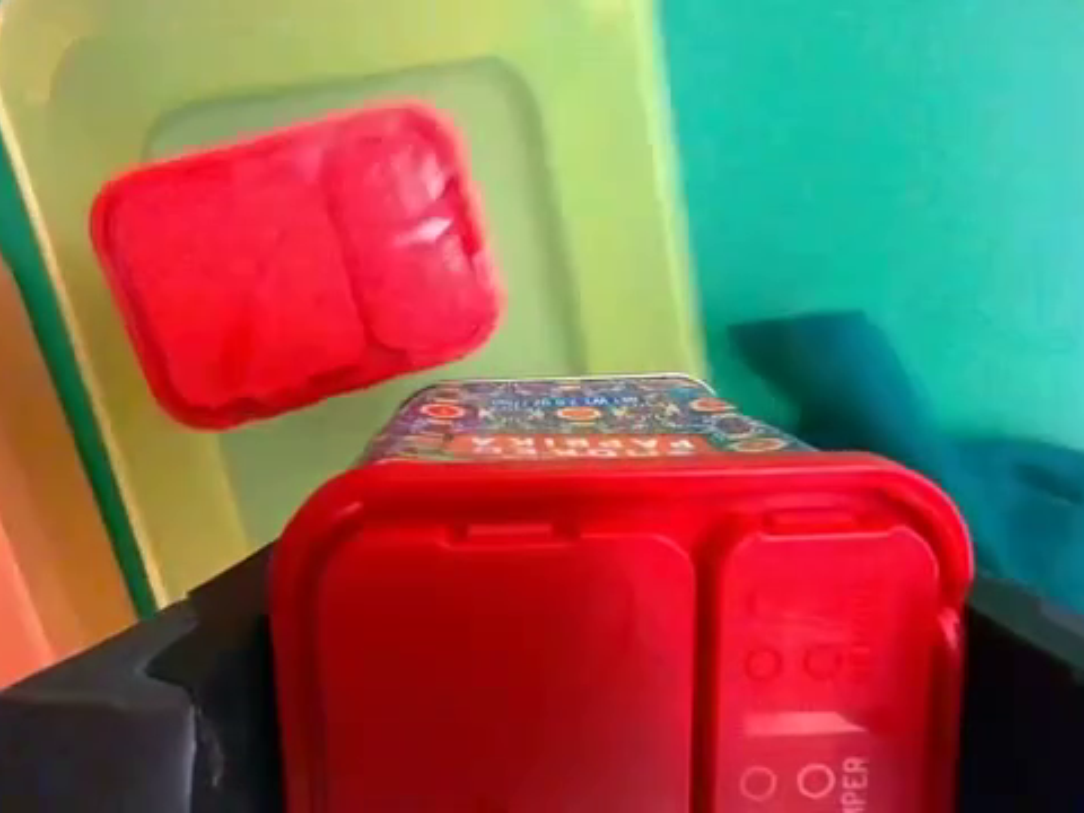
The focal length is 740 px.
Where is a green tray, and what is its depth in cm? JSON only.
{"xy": [601, 269], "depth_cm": 22.4}
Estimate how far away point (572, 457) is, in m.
0.07
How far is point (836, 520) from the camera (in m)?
0.07
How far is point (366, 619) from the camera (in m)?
0.06
